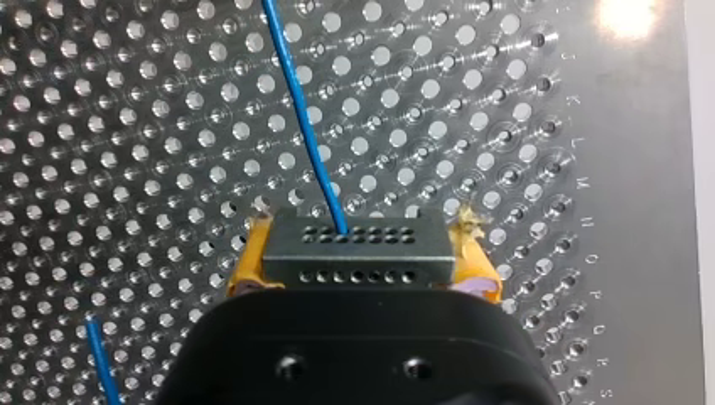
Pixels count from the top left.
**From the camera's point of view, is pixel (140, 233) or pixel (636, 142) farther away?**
pixel (140, 233)

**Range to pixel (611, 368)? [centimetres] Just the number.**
27

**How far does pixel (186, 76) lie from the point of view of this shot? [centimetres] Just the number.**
26

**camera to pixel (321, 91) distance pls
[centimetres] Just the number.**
25

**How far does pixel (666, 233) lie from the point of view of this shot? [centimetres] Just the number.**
25

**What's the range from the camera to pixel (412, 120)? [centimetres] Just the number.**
25

